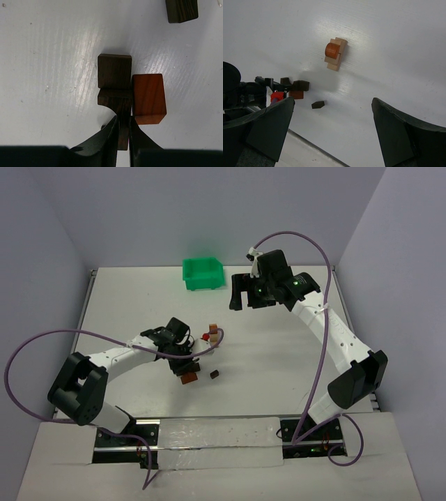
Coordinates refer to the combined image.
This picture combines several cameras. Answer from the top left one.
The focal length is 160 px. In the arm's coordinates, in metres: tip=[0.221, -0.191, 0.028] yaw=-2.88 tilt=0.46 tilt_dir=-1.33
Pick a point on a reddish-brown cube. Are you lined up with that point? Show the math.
Reddish-brown cube: pixel (148, 97)
Where the gripper would land: (123, 118)
Offset right in the image ≈ 0.024 m
Offset up in the image ≈ 0.019 m
Image right, in the arm's axes = (cos(yaw), sin(yaw)) = (cos(-2.88), sin(-2.88)) = (-0.966, -0.259)
Image up, in the arm's axes = (-sin(yaw), cos(yaw)) = (0.259, -0.966)
Move = offset right × image right + offset up × image up = 0.024 × (-0.966, -0.259) + 0.019 × (0.259, -0.966) = (-0.018, -0.025) m
Goal = tip + move = (0.221, -0.191) + (-0.018, -0.025) = (0.203, -0.216) m
Length of the move = √((-0.018)² + (-0.025)²) = 0.031 m
Lined up (within 0.02 m)? 0.031 ≥ 0.02, so no
